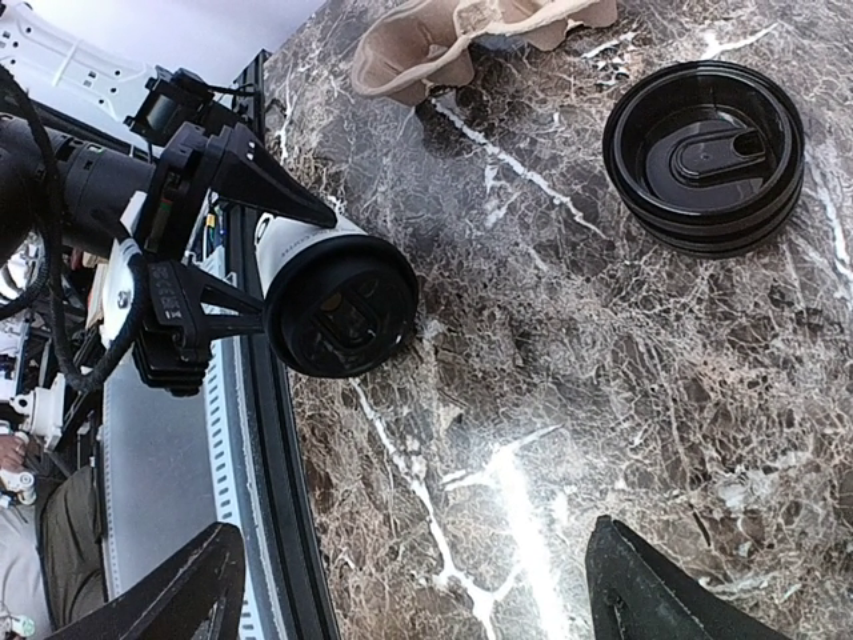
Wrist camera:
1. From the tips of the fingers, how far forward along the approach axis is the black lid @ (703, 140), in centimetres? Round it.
That'd be 12 centimetres.
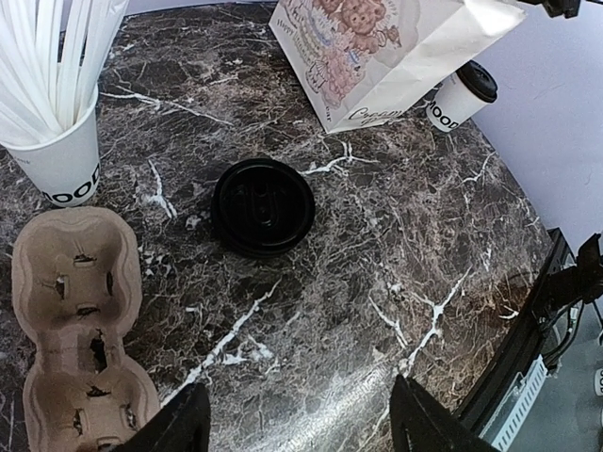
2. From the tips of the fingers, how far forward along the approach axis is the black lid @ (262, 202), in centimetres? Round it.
That'd be 21 centimetres.
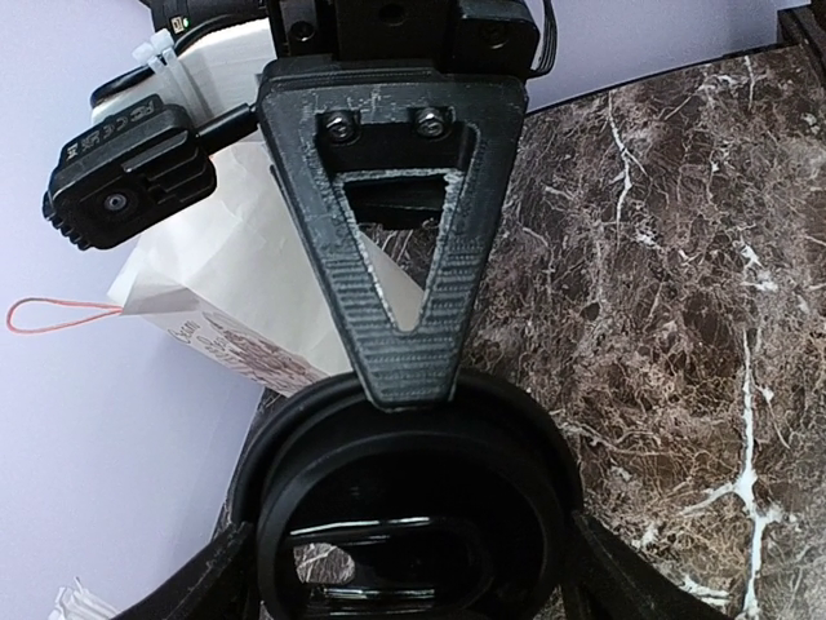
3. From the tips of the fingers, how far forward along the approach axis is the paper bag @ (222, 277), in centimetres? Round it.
That'd be 18 centimetres.
